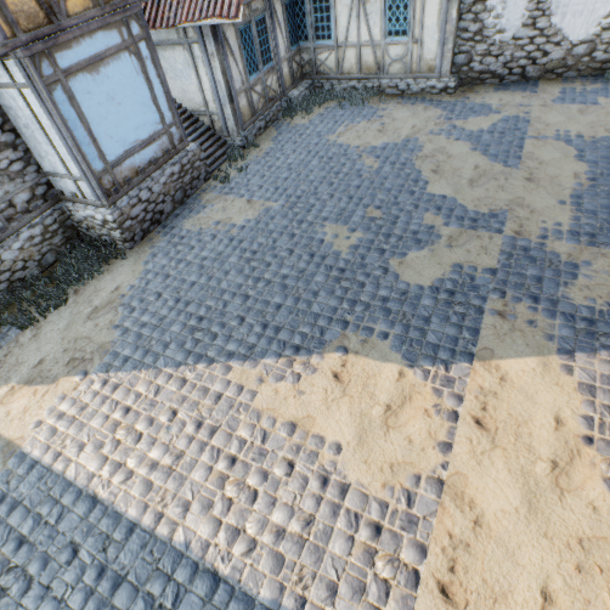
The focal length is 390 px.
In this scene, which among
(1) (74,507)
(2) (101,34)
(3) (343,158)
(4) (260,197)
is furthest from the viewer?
(3) (343,158)

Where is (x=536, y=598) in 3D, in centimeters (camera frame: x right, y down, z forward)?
(226, 289, 386)

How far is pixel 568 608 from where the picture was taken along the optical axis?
3.78 meters

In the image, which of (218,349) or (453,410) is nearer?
(453,410)

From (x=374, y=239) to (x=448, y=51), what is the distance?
801 cm

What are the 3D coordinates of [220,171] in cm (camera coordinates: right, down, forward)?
(-243, -378, 1104)

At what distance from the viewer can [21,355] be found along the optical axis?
707 centimetres

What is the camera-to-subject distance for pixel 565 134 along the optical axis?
390 inches

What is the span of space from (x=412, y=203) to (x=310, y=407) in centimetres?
540

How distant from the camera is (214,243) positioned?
8.70 m

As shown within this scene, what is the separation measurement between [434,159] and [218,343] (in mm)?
7172

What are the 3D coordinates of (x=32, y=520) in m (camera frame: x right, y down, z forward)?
(-3.60, 2.84, 4.94)

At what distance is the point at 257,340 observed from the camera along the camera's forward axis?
6.58m

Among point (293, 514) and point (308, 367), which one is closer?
point (293, 514)

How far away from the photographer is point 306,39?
13.4 m

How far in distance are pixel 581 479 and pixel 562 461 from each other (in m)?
0.24

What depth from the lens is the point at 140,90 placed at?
8.56 meters

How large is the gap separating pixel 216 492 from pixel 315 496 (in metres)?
1.27

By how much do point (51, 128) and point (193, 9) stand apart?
4.68m

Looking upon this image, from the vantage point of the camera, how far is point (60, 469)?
212 inches

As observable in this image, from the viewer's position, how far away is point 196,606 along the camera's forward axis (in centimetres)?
411

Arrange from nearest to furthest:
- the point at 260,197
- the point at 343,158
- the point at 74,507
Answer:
the point at 74,507 → the point at 260,197 → the point at 343,158

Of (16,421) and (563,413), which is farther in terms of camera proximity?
(16,421)
